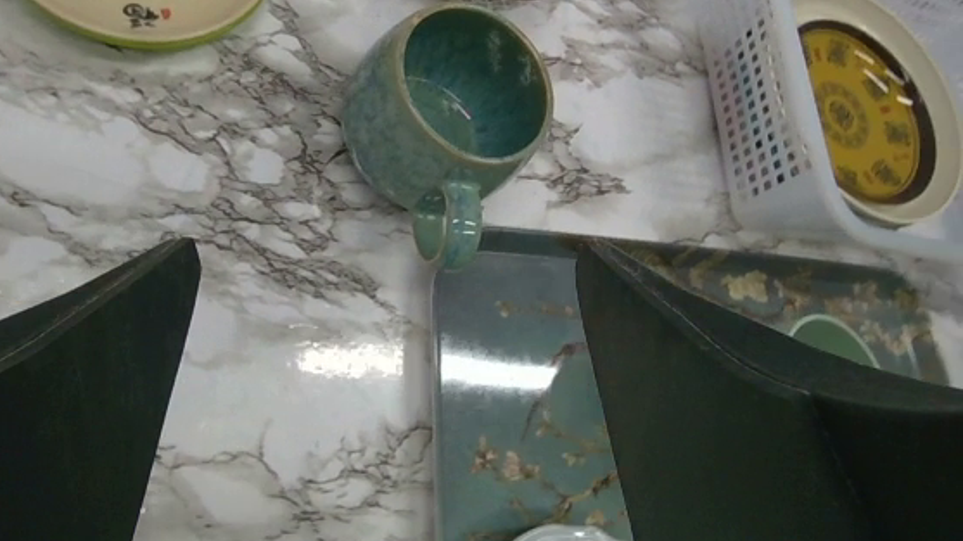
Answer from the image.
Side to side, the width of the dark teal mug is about 9.7 centimetres.
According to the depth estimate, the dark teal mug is 42.1 centimetres from the camera.
